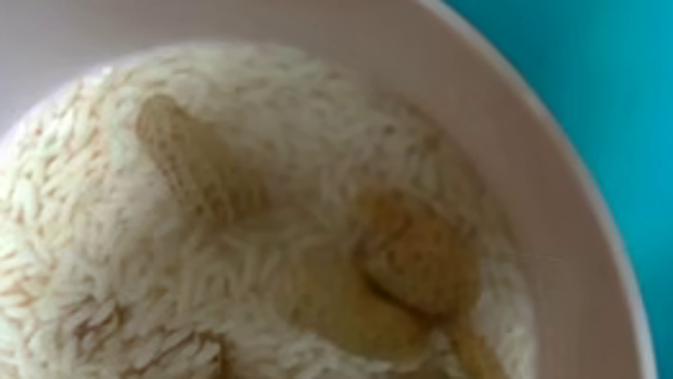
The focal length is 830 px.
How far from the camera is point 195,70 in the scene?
4.82 inches

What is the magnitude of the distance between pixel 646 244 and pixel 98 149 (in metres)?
0.085

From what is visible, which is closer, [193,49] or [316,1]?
[316,1]

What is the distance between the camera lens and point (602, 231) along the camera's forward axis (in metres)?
0.083

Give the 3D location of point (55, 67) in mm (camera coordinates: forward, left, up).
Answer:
(123, 38, 17)

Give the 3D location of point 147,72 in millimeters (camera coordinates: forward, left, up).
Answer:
(124, 26, 16)

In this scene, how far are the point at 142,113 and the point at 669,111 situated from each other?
0.079 meters

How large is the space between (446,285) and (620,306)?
0.034 metres

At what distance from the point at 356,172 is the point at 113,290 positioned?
0.041 m

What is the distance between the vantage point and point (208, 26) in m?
0.117

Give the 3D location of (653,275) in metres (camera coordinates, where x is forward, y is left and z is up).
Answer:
(0.129, -0.052, -0.014)

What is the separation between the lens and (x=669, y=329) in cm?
12.9

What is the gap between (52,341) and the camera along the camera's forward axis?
0.429ft

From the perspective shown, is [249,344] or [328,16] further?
[249,344]

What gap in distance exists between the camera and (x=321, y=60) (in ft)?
0.380

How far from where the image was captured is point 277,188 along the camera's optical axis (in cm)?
12.3

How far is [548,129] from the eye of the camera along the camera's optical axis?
0.267 ft

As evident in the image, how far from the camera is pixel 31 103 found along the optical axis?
4.99 inches

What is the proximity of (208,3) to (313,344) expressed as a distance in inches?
1.94
